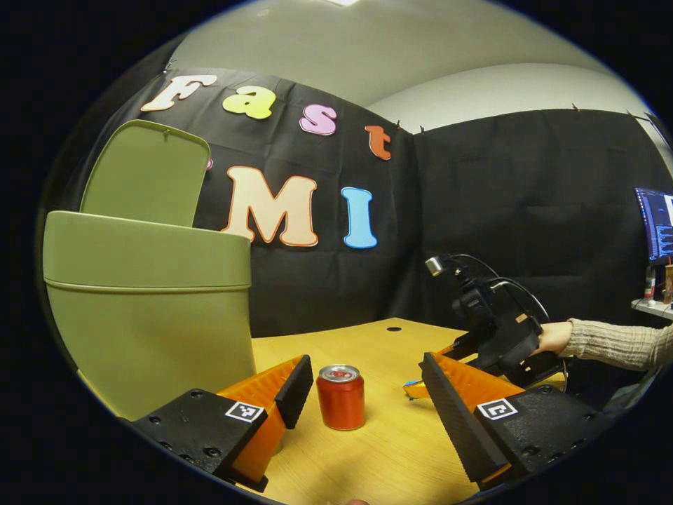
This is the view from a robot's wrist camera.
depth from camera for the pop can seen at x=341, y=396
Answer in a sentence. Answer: The depth of the pop can seen at x=341, y=396 is 18.2 centimeters.
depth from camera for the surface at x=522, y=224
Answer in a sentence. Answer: The depth of the surface at x=522, y=224 is 72.2 centimeters.
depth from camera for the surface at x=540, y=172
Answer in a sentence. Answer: The depth of the surface at x=540, y=172 is 64.2 centimeters.
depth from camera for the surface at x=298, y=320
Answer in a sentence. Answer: The depth of the surface at x=298, y=320 is 76.1 centimeters.
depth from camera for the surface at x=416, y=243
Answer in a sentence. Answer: The depth of the surface at x=416, y=243 is 112.9 centimeters.
